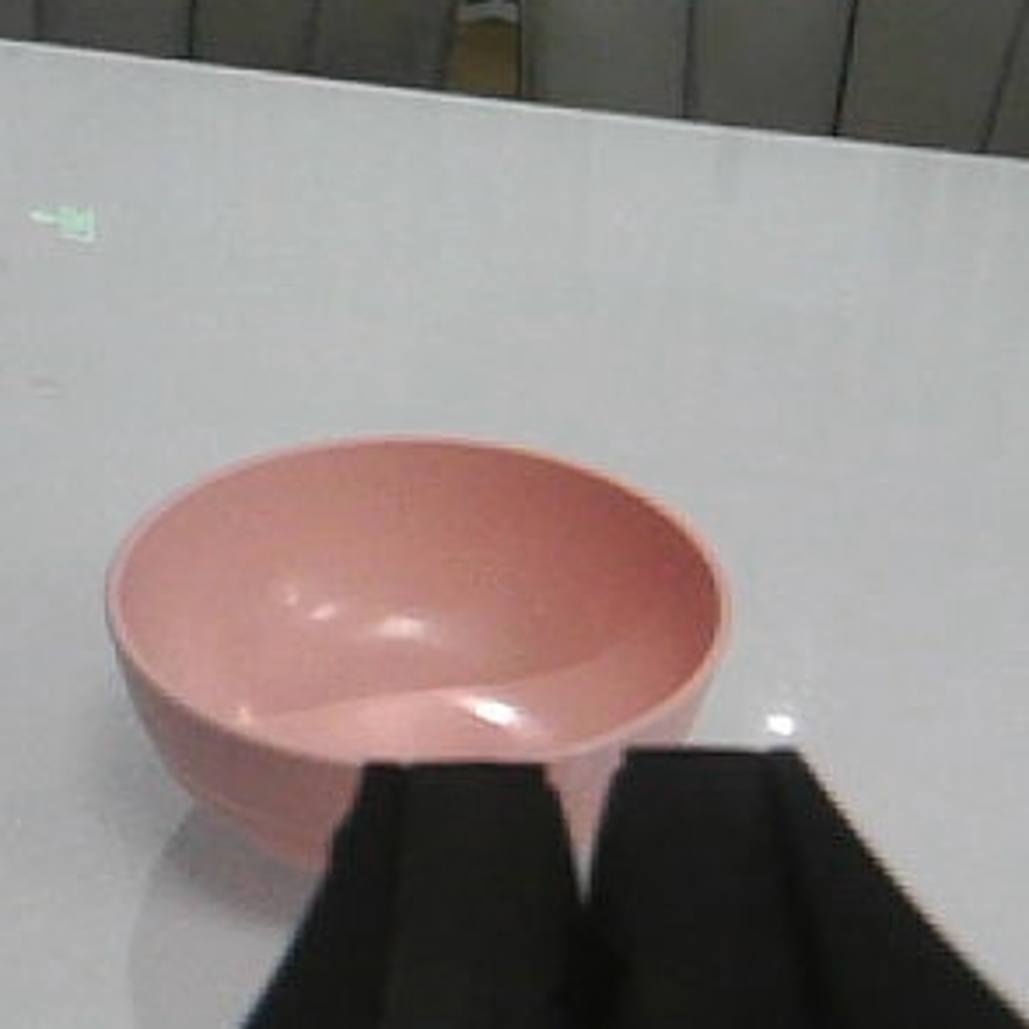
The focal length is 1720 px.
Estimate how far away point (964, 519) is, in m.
0.55
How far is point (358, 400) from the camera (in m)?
0.59
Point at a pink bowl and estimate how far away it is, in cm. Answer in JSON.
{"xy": [330, 610], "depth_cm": 43.1}
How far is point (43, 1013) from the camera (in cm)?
33.8
